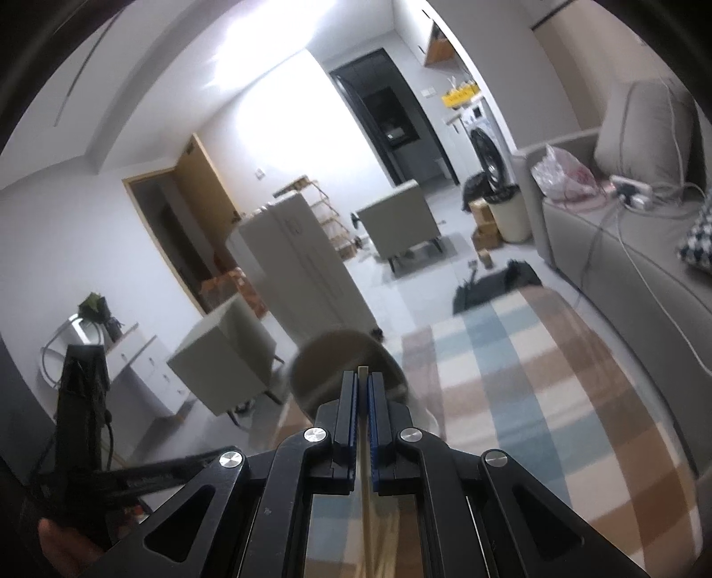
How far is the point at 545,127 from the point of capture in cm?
103.4

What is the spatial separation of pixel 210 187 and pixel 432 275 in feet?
7.967

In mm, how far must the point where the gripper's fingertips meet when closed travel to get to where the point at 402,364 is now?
367

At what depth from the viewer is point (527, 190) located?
33.69 inches

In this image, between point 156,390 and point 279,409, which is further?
point 156,390

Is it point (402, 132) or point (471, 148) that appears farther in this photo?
point (402, 132)

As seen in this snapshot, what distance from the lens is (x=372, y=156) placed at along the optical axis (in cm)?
246.1

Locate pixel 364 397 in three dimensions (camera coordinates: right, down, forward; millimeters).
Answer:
(1, 38, 115)

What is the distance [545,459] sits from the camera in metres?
0.216

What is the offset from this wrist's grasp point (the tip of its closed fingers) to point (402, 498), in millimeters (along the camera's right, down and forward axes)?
(45, 189, 139)

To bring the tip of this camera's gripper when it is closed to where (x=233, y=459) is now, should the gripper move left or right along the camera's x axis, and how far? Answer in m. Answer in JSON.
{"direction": "left", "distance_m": 0.040}

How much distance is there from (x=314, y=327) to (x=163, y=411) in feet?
4.705

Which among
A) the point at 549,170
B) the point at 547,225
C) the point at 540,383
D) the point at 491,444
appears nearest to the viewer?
the point at 491,444

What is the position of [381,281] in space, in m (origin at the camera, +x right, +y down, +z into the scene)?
(0.117, -0.186, 1.818)

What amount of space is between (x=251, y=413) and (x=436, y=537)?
1397 millimetres

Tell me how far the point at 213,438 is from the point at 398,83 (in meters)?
3.985

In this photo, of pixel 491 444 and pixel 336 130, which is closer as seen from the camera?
pixel 491 444

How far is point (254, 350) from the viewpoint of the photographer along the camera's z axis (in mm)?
1193

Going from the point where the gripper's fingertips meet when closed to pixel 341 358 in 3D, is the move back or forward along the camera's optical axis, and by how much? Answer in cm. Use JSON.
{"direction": "forward", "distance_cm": 18.4}

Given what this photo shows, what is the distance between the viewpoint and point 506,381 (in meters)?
0.335

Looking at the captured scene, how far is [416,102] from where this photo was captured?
8.363ft

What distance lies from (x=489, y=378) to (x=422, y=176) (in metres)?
3.918

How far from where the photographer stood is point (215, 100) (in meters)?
1.964

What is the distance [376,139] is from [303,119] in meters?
0.848

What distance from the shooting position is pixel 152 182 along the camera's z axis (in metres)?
2.525

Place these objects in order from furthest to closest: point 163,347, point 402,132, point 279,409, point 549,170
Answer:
point 402,132 → point 163,347 → point 279,409 → point 549,170

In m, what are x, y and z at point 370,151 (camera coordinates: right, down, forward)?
(0.065, -1.586, 2.434)
